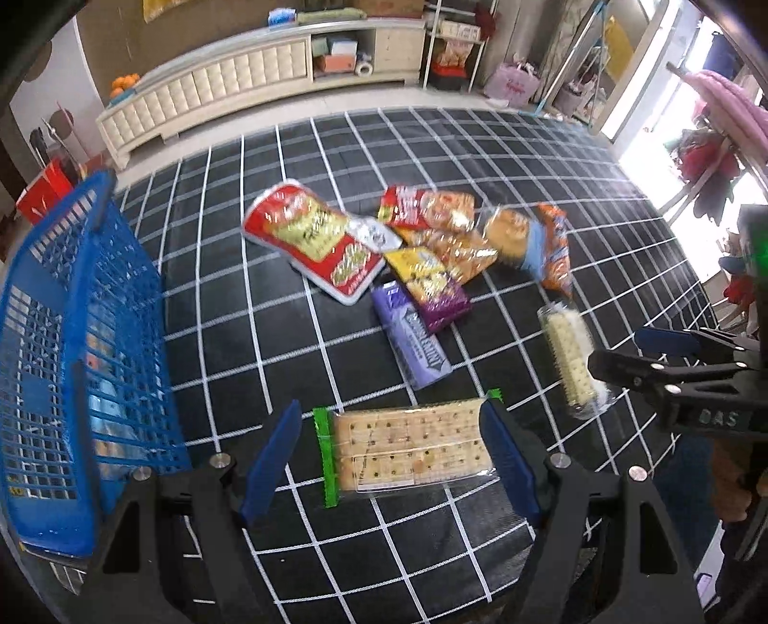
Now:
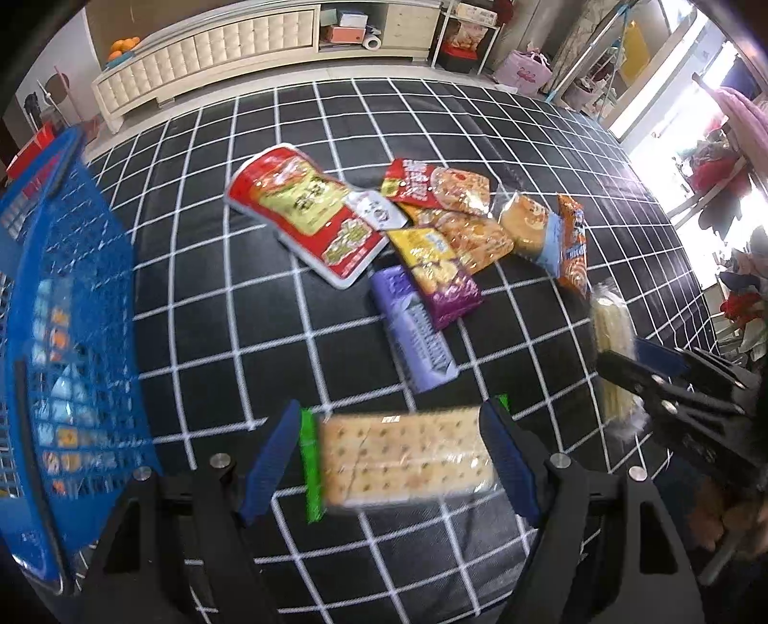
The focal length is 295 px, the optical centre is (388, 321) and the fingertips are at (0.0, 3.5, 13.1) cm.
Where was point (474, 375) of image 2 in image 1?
[469, 372]
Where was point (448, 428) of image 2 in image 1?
[446, 419]
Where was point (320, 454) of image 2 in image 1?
[334, 446]
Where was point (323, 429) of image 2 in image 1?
[336, 425]
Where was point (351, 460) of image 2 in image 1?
[361, 450]
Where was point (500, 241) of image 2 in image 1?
[485, 253]
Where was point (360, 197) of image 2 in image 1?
[359, 224]
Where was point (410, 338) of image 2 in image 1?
[407, 342]
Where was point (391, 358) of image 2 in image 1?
[394, 361]
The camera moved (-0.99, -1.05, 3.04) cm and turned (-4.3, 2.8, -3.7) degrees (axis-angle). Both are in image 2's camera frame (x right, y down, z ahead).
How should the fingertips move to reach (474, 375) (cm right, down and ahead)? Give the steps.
Same point in image 1: (469, 372)
Lens distortion: small
Corrected for the turn = (469, 372) rotated by (4.3, -2.8, 3.7) degrees = (450, 354)
Shift in x = 450 − 474 = -24 px
Pixels from centre = 450 − 388 = 62 px
Depth = (focal length × move right − pixels from centre × move ahead) ÷ shift = (295 × (-0.99) − 62 × 3.04) ÷ (-24) = (-292.05 − 188.48) ÷ (-24) = -480.53 ÷ (-24) = 20.0 cm
Right of the camera ≈ 6.1 cm
Down from the camera ≈ 3.8 cm
Offset = (right, down, depth) − fingertips = (6.1, 3.8, 20.0) − (0.0, 3.5, 13.1) = (6.1, 0.3, 6.9) cm
Between the fingers? no
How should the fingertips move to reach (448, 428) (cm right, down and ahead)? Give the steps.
Same point in image 1: (446, 419)
Lens distortion: small
Corrected for the turn = (446, 419) rotated by (4.3, -2.8, 3.7) degrees = (425, 397)
Shift in y = 397 − 428 = -31 px
Pixels from centre = 397 − 321 = 76 px
Depth = (focal length × move down − pixels from centre × move ahead) ÷ shift = (295 × (-1.05) − 76 × 3.04) ÷ (-31) = (-309.75 − 231.04) ÷ (-31) = -540.79 ÷ (-31) = 17.4 cm
Right of the camera ≈ 3.8 cm
Down from the camera ≈ 6.7 cm
Offset = (right, down, depth) − fingertips = (3.8, 6.7, 17.4) − (0.0, 3.5, 13.1) = (3.8, 3.2, 4.3) cm
Between the fingers? no
